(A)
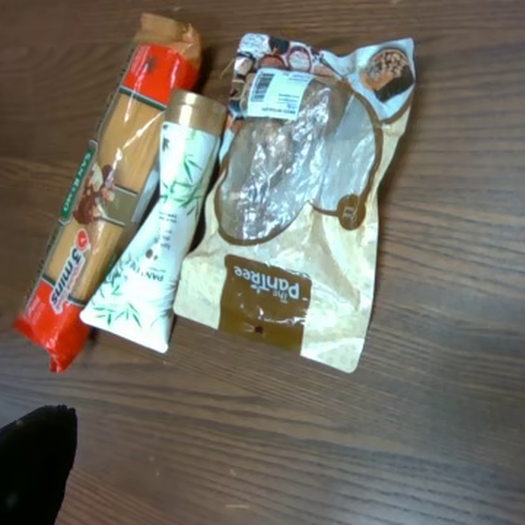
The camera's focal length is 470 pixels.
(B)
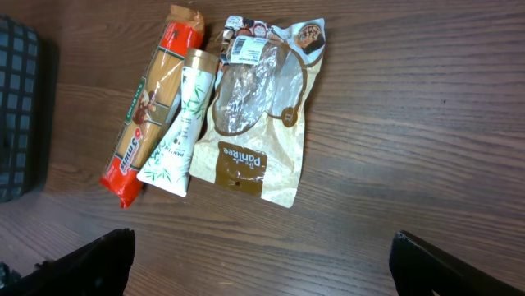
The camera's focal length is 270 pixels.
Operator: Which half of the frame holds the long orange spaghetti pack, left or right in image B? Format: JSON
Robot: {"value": "left"}
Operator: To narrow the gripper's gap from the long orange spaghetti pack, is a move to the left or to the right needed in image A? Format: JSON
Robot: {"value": "left"}
